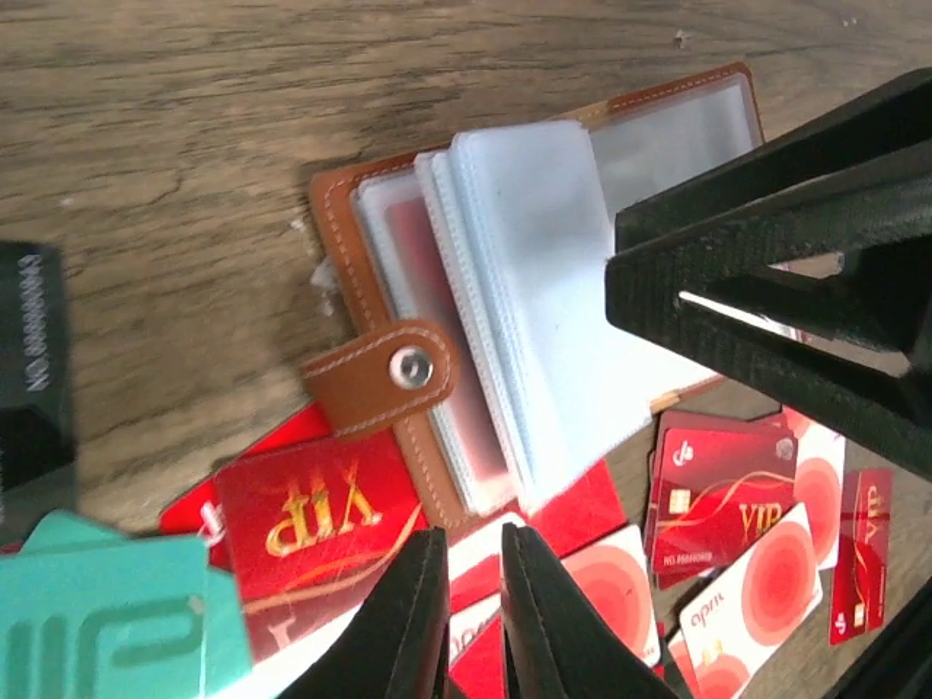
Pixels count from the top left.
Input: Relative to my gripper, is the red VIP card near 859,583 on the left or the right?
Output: right
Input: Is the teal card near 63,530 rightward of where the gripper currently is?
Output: nope
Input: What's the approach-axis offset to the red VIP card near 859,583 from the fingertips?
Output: around 0.142 metres
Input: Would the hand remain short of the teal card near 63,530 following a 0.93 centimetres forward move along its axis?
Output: yep
